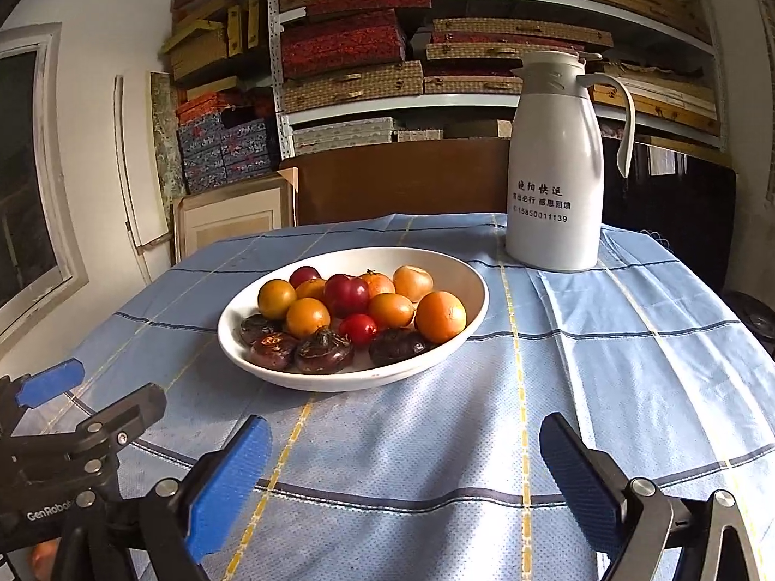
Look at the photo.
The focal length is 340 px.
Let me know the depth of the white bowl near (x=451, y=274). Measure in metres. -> About 0.357m from the camera.
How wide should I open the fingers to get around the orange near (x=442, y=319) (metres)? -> 0.038m wide.
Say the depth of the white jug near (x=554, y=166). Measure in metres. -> Maybe 0.348m.
